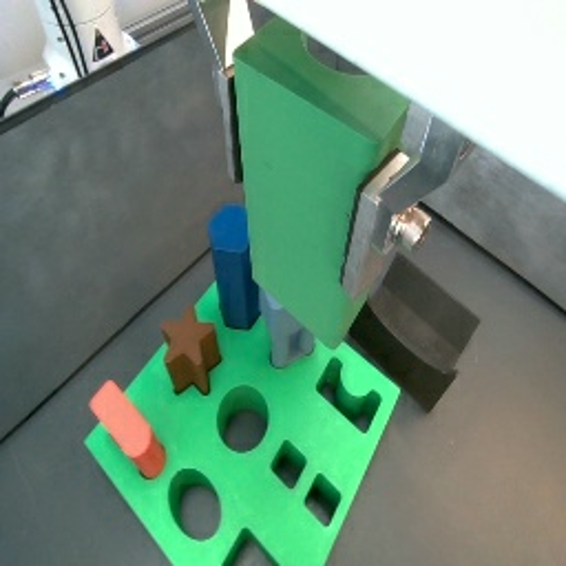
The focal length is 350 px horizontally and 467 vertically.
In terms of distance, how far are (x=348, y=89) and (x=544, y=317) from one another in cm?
49.4

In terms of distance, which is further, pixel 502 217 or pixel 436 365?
pixel 502 217

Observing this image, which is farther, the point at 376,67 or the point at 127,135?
the point at 127,135

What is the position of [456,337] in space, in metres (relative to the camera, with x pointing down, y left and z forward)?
(0.049, -0.227, 0.434)

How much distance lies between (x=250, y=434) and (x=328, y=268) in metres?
0.260

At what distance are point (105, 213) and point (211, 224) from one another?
0.595 ft

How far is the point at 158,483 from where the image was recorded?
0.320 metres

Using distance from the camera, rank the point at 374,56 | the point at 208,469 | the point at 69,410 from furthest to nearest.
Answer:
the point at 69,410, the point at 208,469, the point at 374,56

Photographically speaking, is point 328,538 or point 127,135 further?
point 127,135

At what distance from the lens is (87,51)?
21.06 inches

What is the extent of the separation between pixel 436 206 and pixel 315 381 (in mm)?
319

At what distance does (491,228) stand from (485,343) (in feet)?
0.455

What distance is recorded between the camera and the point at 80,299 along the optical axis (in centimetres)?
41.7

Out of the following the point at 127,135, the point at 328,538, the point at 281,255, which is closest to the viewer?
the point at 281,255

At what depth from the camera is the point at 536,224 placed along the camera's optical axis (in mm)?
479

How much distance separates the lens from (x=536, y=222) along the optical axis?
0.479 m

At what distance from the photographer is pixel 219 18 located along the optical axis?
135mm

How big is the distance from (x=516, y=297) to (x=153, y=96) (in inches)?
21.21

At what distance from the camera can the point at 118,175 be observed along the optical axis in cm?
43.5

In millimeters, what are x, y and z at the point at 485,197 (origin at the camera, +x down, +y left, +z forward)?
(-97, -309, 508)

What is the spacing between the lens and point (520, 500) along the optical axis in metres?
0.363

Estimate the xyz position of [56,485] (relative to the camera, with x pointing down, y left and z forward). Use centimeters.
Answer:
(15.9, 23.3, 36.4)

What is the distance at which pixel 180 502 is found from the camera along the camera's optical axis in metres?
0.355
